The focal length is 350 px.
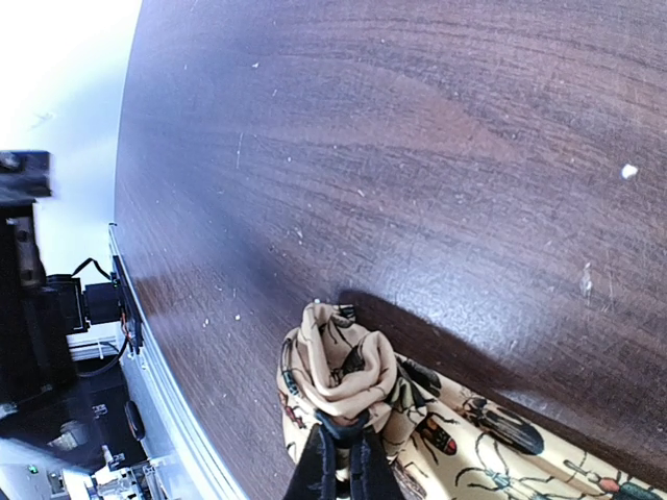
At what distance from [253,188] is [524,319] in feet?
0.423

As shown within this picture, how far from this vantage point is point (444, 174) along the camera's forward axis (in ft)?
0.294

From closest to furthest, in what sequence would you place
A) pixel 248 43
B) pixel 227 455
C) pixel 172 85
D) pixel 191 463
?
pixel 248 43, pixel 227 455, pixel 172 85, pixel 191 463

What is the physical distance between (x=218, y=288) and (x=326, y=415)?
13.6cm

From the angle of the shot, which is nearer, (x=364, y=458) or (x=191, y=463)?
(x=364, y=458)

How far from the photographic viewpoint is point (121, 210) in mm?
480

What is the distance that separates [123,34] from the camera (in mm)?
445

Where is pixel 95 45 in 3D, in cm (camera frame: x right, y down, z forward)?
(-41.1, -34.2, 42.9)

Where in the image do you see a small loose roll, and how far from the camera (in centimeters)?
(339,365), 10.0 centimeters

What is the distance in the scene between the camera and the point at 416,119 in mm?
94

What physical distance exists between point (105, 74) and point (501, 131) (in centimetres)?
64.2

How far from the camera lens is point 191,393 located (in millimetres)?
276

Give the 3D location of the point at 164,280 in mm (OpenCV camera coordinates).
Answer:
(-160, 30, 297)

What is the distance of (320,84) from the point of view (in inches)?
4.82

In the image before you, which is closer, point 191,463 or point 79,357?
point 191,463

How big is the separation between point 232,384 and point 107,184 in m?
0.543

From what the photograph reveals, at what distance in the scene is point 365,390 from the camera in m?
0.089

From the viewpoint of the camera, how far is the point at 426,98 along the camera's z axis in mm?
91
